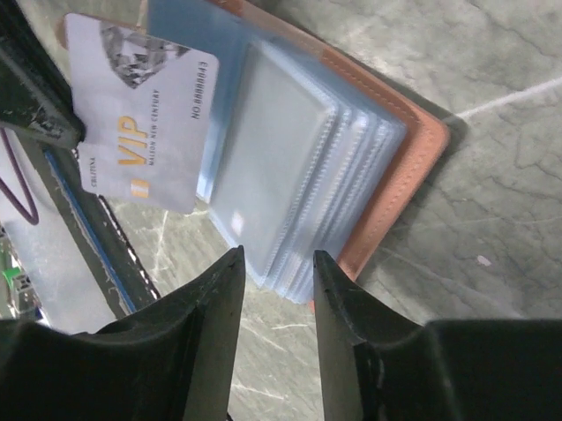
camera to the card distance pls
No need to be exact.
15 centimeters

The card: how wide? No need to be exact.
5 centimeters

